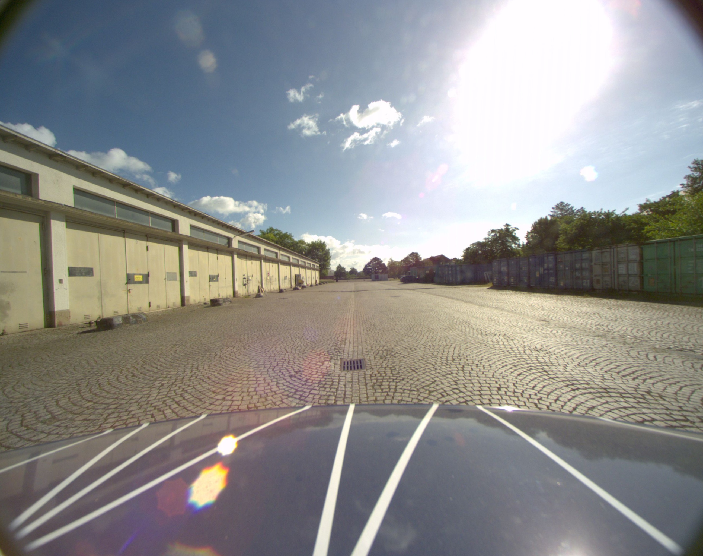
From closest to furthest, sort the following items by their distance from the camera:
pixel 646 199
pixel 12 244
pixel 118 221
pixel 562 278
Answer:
1. pixel 12 244
2. pixel 118 221
3. pixel 562 278
4. pixel 646 199

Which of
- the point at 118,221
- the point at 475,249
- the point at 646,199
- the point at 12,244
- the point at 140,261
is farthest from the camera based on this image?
the point at 475,249

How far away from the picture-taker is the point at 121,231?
10439 mm

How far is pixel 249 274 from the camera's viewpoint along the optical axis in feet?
74.4

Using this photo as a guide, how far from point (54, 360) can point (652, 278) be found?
21.4 m

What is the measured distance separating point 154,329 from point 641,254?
21.1 m

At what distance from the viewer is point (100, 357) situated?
5322mm

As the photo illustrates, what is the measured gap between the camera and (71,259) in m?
8.53

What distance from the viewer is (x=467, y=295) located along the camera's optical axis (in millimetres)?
17237

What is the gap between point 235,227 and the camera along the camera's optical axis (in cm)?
1925

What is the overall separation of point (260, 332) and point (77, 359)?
3.78m

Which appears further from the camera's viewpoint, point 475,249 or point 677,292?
point 475,249

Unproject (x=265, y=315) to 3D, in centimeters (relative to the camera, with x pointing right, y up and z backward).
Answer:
(-376, -152, -1066)

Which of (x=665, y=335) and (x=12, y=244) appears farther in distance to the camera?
(x=12, y=244)

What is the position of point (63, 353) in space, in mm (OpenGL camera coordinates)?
(-6667, -1667, -5693)

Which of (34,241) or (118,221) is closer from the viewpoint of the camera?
(34,241)

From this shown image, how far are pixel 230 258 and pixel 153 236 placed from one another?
757cm

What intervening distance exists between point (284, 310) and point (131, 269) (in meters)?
6.74

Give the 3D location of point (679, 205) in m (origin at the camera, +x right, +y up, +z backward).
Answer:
(20.99, 4.85, -15.85)

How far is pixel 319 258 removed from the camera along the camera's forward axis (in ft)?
234

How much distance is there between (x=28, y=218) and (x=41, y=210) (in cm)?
35

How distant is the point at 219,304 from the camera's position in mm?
13352

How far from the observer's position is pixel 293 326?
8.43 m
